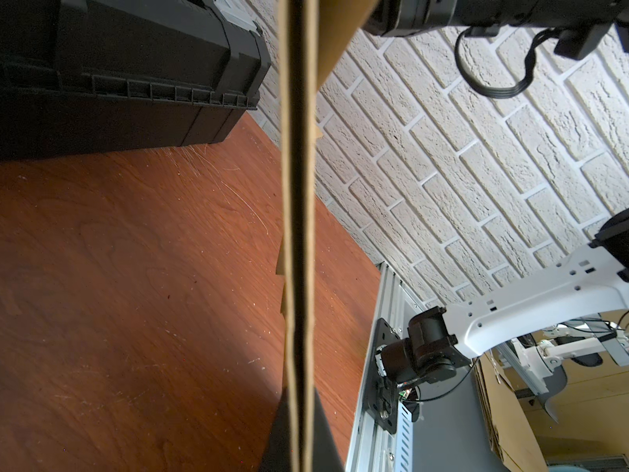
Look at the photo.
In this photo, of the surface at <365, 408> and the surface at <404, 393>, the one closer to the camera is the surface at <365, 408>.
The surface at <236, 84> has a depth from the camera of 0.386 m.
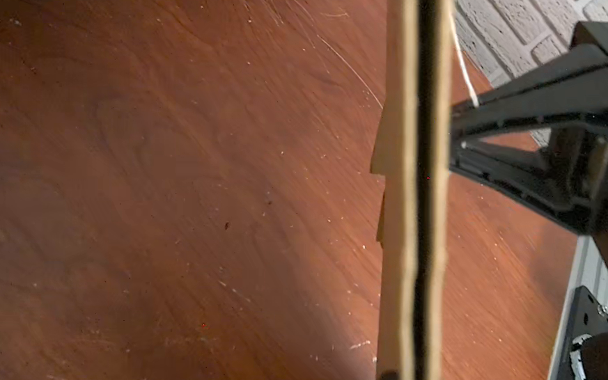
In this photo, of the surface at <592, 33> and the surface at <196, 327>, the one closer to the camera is the surface at <592, 33>.
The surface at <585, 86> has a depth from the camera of 0.160 m.
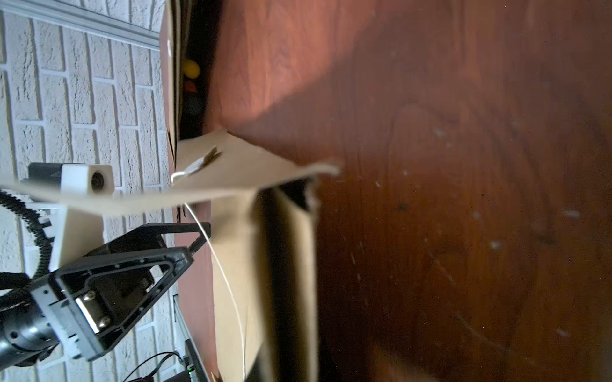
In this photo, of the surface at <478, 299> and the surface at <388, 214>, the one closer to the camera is the surface at <478, 299>.
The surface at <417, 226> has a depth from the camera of 0.078 m.
